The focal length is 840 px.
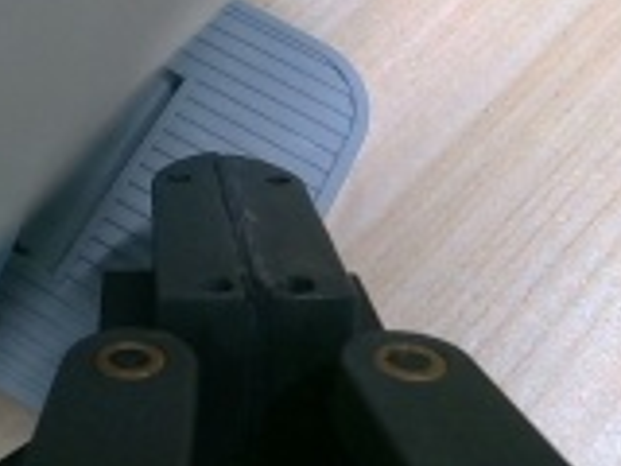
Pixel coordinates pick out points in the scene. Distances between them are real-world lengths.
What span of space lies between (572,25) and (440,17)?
0.070ft

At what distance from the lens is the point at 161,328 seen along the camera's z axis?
0.248ft

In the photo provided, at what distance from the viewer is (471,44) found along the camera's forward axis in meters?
0.145

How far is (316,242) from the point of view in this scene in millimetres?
86

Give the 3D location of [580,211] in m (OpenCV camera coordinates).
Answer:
(0.038, -0.003, 0.133)

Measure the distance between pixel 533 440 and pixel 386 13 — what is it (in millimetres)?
97

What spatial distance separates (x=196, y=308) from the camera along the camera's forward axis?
0.075 m

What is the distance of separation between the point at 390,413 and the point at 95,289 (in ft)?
0.148

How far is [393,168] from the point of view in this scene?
0.436 ft

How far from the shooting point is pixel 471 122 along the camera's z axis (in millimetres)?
138

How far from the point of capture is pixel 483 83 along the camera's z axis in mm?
142

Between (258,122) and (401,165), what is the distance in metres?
0.028

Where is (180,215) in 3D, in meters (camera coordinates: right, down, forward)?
(-0.014, -0.002, 0.090)

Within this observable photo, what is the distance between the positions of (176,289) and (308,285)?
0.012 m

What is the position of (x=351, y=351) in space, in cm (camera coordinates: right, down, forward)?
(0.3, 1.0, 7.4)

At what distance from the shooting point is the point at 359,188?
0.430 ft

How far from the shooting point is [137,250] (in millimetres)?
99
